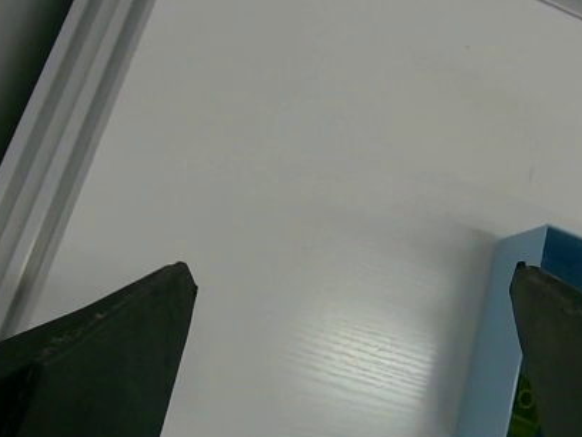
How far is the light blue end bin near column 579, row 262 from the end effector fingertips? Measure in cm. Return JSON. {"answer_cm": 35.5}
